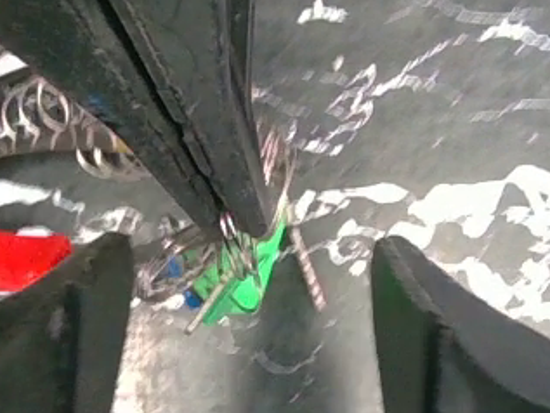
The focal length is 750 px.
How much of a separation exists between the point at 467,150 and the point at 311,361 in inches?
3.53

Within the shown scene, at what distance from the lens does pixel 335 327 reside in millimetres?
253

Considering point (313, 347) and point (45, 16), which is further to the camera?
point (313, 347)

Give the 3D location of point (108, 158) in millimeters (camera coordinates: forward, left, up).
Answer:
(262, 58, 17)

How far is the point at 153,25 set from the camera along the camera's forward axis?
109mm

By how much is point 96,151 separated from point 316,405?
11.3 centimetres

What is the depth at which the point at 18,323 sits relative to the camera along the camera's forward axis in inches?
3.82

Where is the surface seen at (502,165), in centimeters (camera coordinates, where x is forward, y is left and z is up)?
(25.8, -7.9, 1.4)

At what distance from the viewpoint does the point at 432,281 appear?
0.112 m

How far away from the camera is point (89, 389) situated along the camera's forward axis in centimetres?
12.1

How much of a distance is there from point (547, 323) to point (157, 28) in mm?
189

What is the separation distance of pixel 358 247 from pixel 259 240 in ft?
0.345

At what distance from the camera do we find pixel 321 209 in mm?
258

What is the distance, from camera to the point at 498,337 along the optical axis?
9.1 centimetres

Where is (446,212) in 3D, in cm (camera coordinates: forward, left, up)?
(25.7, -5.9, -0.2)

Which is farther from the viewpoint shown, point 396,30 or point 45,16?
point 396,30

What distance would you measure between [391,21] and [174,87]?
164 mm

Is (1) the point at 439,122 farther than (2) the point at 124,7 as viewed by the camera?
Yes

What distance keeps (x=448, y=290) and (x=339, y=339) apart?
14.7 cm

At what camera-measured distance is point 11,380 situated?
0.284ft

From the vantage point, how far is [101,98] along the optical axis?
0.394 ft
